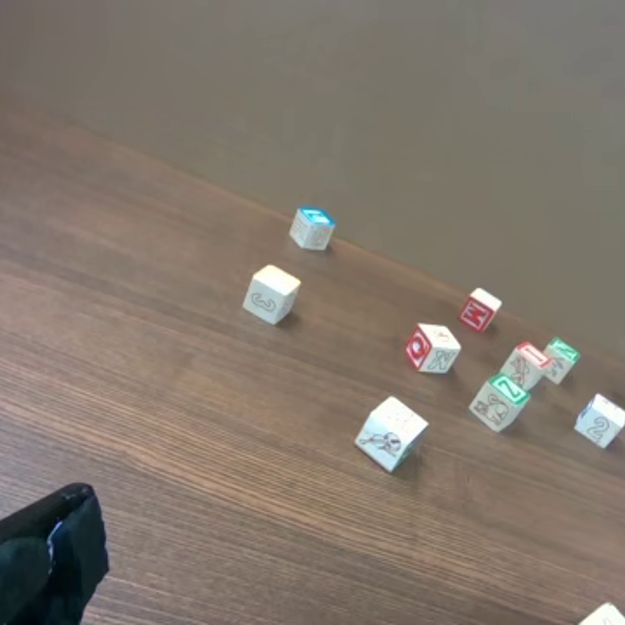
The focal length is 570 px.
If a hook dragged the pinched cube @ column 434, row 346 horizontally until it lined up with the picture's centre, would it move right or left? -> left
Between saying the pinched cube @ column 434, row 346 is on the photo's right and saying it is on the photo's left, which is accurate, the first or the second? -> the first
